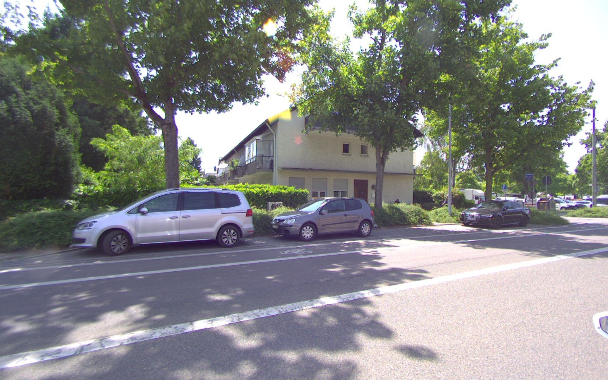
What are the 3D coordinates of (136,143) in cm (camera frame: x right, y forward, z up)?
(-791, 1455, 219)

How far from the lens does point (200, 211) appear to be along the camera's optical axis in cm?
891

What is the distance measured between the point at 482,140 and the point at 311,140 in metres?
11.7

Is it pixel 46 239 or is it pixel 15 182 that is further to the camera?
pixel 15 182

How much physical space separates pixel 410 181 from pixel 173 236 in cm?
2794

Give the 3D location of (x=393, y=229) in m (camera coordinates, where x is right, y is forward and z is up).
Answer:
(3.87, 13.81, -1.59)

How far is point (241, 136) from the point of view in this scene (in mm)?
29768

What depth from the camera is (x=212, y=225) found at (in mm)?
9050

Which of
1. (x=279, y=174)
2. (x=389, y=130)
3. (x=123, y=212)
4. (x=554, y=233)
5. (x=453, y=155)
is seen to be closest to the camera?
(x=123, y=212)

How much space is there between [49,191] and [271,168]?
519 inches

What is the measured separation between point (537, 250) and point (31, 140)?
56.3 ft

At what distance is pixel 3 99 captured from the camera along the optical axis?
11.6m

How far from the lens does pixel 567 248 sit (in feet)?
28.0

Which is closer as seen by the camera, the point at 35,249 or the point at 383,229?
the point at 35,249

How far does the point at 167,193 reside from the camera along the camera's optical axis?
851 centimetres

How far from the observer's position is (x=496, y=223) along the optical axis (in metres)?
16.4

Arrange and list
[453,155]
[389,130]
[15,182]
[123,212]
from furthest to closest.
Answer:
[453,155] > [389,130] > [15,182] > [123,212]

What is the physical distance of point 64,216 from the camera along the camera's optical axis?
953 cm

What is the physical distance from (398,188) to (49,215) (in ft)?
75.2

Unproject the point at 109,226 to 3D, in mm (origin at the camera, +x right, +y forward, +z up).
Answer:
(-5154, 8140, -867)

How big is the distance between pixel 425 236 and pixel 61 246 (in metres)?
11.8

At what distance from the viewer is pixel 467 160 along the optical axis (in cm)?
2778

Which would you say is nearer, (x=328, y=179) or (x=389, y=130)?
(x=389, y=130)
